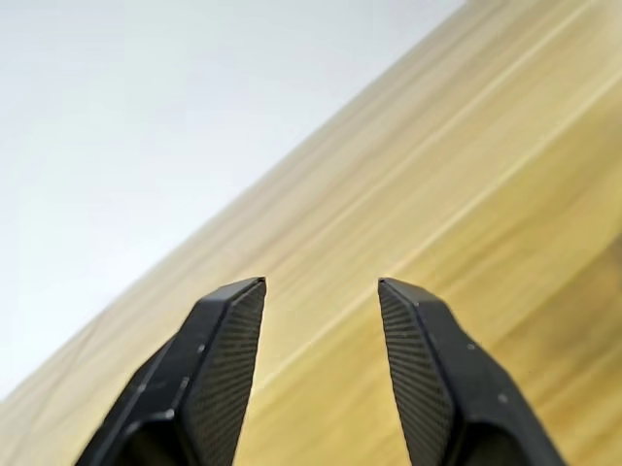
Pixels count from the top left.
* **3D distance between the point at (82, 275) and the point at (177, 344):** 604 millimeters.
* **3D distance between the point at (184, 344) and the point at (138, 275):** 585 millimeters.
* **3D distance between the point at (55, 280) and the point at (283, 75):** 536 millimeters.
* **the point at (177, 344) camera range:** 61 millimeters.
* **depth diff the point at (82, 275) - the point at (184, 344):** 464 millimeters.
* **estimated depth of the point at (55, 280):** 513 millimeters.
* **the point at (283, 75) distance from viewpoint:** 518 millimeters.
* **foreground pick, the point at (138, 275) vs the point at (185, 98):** The point at (185, 98).
